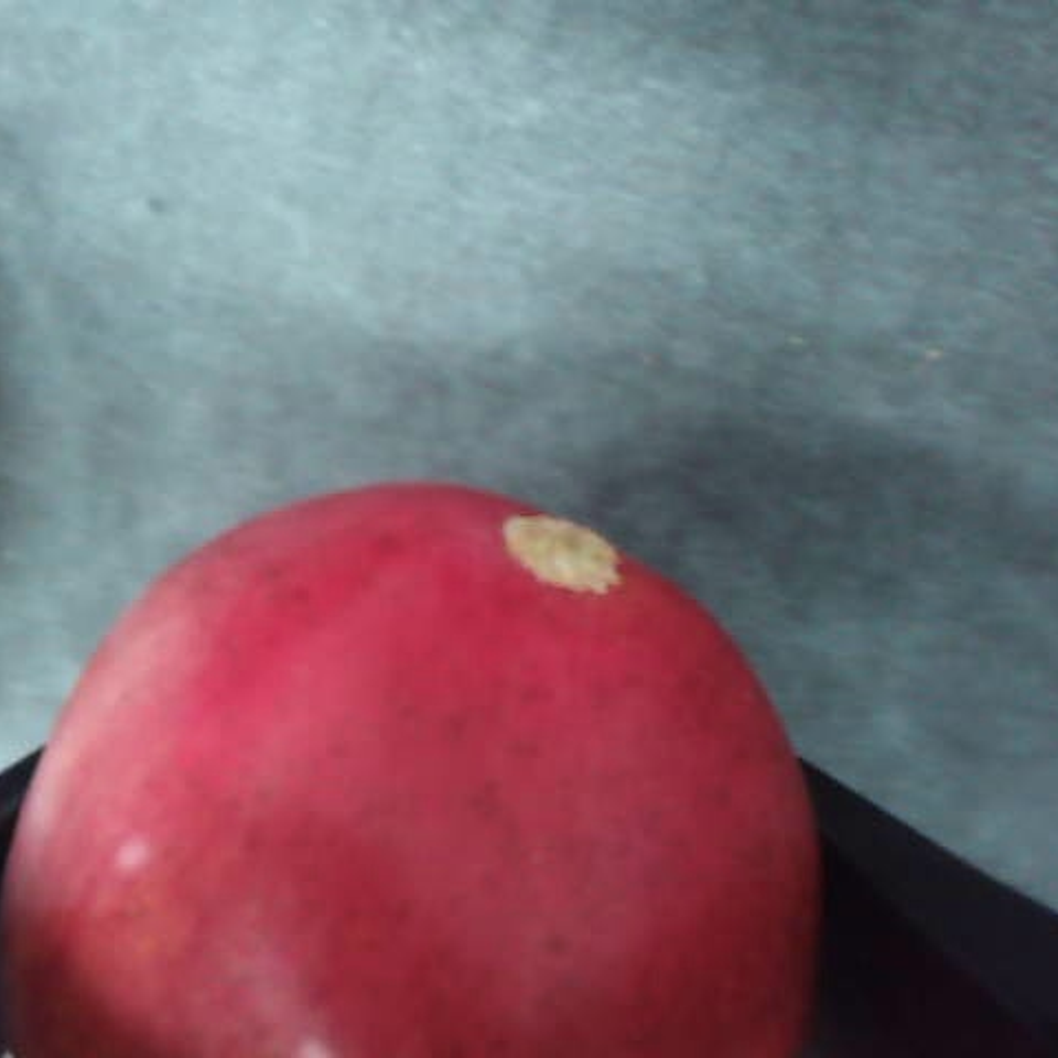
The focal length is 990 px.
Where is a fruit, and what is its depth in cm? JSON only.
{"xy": [411, 776], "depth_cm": 6.7}
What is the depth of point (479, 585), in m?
0.078
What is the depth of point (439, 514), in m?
0.088
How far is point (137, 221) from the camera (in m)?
0.149
